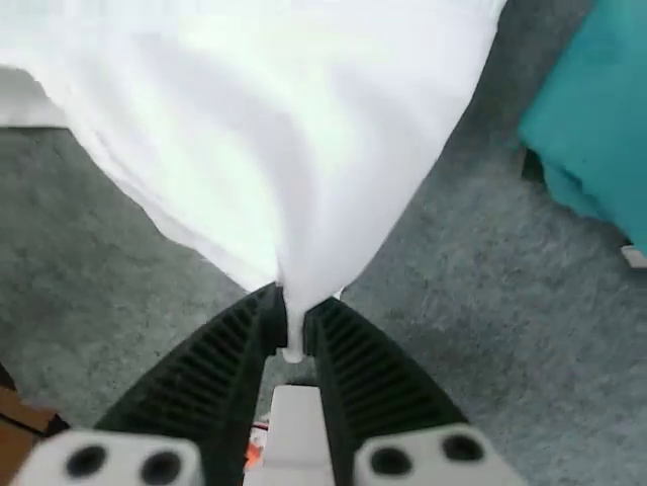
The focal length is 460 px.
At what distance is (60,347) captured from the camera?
25.4 cm

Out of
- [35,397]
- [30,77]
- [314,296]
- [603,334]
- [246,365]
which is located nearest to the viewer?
[246,365]

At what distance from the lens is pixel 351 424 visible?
3.34 inches

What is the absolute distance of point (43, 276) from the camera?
9.19 inches

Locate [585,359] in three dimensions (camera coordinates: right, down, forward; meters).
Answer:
(0.141, 0.065, 0.243)

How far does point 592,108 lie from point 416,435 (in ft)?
0.406

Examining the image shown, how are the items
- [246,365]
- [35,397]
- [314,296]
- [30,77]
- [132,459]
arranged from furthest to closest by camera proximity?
[35,397], [30,77], [314,296], [246,365], [132,459]

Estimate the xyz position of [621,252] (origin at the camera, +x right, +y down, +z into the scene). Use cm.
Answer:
(14.0, 0.7, 21.2)

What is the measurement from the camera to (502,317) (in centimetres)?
23.2

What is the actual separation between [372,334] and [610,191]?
0.103 metres

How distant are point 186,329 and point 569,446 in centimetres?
23.4

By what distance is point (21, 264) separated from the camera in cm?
23.1

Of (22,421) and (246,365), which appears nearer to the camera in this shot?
(246,365)

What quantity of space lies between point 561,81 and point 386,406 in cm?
12.4

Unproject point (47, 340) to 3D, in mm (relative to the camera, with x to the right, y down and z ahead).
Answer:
(-148, 57, 252)

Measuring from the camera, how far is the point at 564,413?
261 mm

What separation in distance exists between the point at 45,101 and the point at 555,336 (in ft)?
0.854

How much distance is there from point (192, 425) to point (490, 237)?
168mm

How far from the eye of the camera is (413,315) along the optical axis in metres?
0.234

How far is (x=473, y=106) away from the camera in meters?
0.184

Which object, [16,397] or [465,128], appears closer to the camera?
[465,128]

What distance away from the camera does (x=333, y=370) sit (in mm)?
100

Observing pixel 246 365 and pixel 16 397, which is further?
pixel 16 397
